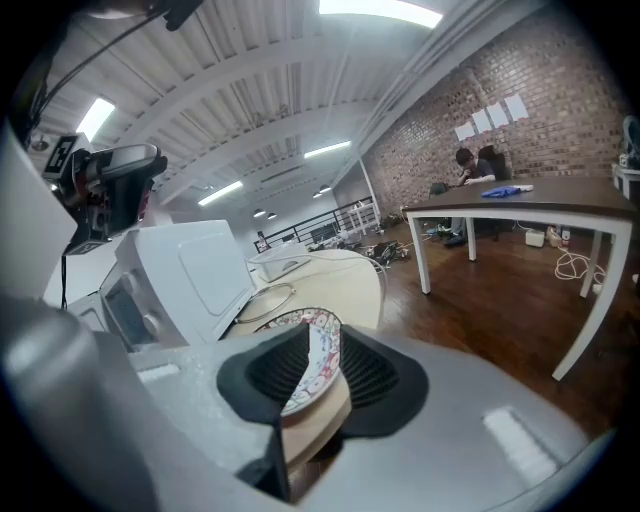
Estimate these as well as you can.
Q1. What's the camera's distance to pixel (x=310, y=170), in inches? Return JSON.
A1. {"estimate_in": 185.0}

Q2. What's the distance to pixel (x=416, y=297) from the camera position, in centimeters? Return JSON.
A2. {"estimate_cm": 112.1}

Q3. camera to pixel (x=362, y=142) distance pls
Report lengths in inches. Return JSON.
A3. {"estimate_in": 148.9}

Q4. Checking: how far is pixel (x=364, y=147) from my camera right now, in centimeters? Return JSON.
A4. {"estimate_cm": 386.8}

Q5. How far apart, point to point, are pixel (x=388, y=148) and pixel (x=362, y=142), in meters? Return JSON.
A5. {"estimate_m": 1.090}

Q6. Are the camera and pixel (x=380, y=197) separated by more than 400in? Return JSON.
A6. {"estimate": false}

